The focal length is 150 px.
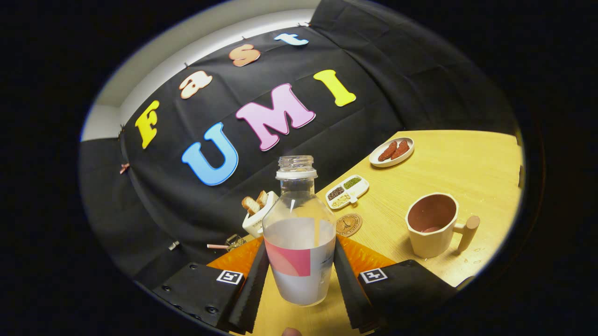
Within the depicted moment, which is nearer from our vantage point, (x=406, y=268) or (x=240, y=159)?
(x=406, y=268)

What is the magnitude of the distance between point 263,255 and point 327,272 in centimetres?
6.4

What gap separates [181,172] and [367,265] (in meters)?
0.91

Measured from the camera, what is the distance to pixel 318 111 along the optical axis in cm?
73.8

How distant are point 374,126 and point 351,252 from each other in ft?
2.98

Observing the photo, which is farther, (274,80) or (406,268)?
(274,80)

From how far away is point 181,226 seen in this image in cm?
65.9

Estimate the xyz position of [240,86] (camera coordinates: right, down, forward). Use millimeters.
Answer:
(-340, -546, 648)

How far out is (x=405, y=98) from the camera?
73.3cm

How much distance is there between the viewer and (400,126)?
0.87 metres

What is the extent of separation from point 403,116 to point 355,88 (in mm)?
423

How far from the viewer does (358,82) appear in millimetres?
769

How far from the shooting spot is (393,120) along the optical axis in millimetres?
853

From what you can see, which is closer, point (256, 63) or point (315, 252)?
point (315, 252)

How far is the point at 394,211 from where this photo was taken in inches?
12.85

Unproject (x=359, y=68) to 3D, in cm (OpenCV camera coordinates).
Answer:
(39.3, -85.1, 76.3)

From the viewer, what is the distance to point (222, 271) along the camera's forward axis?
0.07 meters
